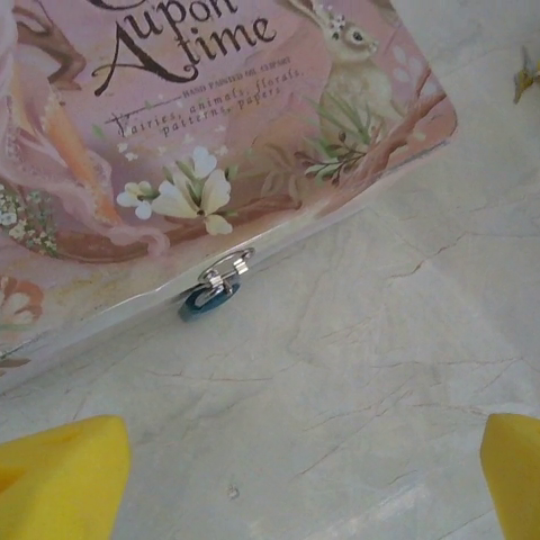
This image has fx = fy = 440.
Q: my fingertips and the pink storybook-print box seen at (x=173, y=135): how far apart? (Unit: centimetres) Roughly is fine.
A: 11 cm.
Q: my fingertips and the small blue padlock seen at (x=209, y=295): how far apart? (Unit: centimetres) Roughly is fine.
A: 9 cm.
